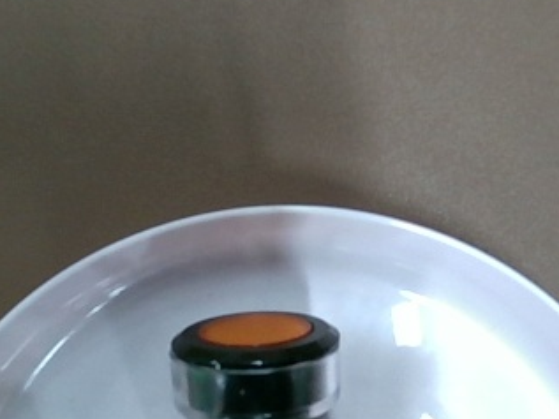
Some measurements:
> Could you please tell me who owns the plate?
I'm sorry, but I can't tell who owns the plate from the photo.
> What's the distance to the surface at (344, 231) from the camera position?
14.7 cm
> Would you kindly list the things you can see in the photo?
A pale plate, a round black-and-silver object with an orange top, and a brown surface.
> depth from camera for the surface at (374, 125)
16.3 cm
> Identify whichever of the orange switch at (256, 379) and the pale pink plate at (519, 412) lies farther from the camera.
the pale pink plate
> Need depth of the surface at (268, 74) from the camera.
16.3 cm
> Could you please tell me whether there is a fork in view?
No, there isn't.
